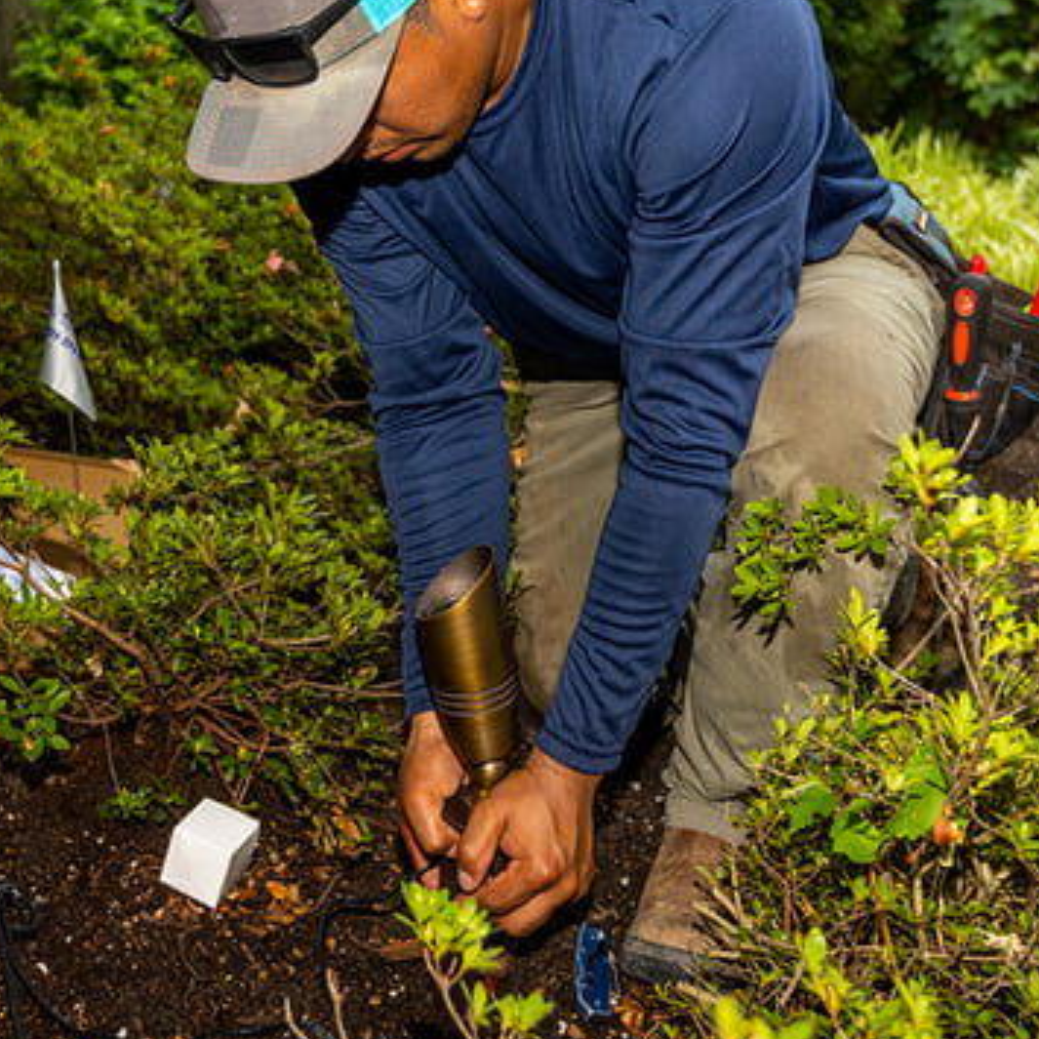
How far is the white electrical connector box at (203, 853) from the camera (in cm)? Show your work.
Opposite edges: (231, 807), (187, 897)
True size ≈ 15.6 cm
Apparent size = √((231 - 187)² + (897 - 807)²) = 100 px
Focal length ≈ 1430 px
Depth = focal length × true size / apparent size = 1430 × 15.6 / 100 = 223.1 cm
